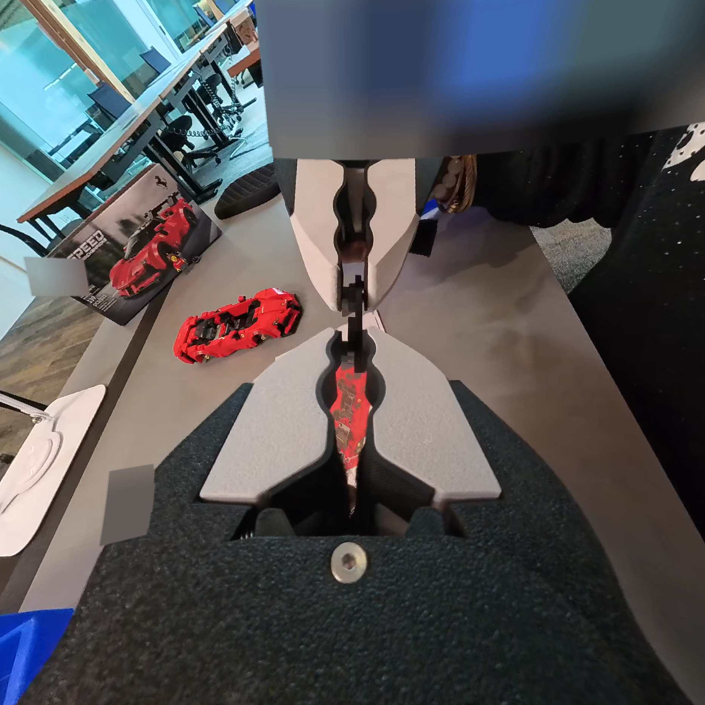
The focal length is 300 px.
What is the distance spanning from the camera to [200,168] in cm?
364.9

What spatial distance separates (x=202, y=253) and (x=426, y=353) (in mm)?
523

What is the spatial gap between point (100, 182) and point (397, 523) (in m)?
2.653

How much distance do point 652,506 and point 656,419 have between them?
0.156ft

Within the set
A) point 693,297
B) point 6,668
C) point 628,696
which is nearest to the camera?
point 628,696

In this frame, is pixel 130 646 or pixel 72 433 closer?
pixel 130 646

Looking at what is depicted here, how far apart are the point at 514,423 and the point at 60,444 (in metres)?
0.583

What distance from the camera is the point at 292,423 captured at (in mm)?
81

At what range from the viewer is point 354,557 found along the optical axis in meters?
0.052

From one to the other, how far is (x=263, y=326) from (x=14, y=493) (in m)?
0.431

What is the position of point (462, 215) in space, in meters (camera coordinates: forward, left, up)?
(0.343, -0.123, 0.154)

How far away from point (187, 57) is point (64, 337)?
316.9cm

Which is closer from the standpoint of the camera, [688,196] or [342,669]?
[342,669]

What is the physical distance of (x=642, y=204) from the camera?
0.608 ft

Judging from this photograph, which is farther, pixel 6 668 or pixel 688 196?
pixel 6 668

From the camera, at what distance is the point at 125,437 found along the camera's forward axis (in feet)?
1.263

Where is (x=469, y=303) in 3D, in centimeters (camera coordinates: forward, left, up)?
(27.6, -10.5, 4.4)

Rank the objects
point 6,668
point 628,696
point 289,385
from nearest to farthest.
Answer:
point 628,696
point 289,385
point 6,668

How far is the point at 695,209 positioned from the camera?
146 millimetres

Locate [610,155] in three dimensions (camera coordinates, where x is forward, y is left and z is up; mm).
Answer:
(245, -206, 159)

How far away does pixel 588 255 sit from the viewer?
105.0 centimetres

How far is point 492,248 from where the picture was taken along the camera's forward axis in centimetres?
29.9

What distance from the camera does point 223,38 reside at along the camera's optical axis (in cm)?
377.8
